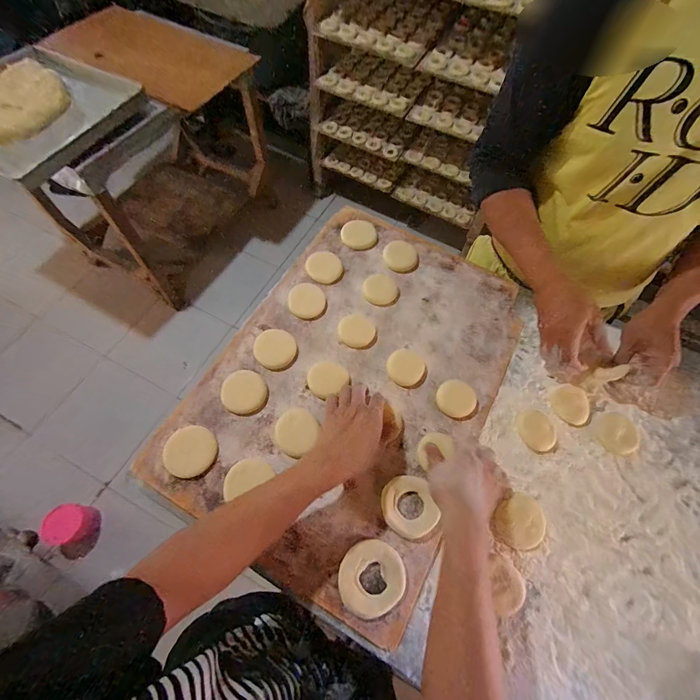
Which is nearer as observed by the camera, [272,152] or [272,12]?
[272,12]

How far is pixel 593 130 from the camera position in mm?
465

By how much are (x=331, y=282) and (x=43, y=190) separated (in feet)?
4.847

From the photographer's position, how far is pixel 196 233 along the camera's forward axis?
180.6cm

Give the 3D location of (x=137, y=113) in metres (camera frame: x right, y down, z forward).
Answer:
(-0.680, -0.757, 1.100)

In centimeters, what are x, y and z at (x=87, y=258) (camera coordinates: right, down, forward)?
(-115.7, -40.2, 151.2)

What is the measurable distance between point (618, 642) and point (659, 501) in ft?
0.669

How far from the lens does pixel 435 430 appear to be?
21.47 inches

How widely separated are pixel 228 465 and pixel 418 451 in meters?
0.281

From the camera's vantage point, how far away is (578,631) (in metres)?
0.451

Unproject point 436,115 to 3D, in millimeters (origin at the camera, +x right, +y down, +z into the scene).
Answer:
(355, -965, 1410)

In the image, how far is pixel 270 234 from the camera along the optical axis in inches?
78.08

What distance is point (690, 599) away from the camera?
1.521ft

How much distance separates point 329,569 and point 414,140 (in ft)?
5.819

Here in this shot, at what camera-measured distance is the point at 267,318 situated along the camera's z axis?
24.38 inches

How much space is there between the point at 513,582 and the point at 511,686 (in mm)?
108

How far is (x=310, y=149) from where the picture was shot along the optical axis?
1772mm

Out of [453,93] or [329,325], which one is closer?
[329,325]

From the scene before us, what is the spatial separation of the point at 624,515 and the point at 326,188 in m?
1.890

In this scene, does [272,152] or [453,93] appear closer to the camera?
[453,93]

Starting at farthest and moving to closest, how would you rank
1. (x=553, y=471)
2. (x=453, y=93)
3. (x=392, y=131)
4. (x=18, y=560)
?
1. (x=392, y=131)
2. (x=453, y=93)
3. (x=18, y=560)
4. (x=553, y=471)

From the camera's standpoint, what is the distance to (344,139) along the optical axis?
1608 mm

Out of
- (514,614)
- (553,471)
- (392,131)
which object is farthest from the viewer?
(392,131)
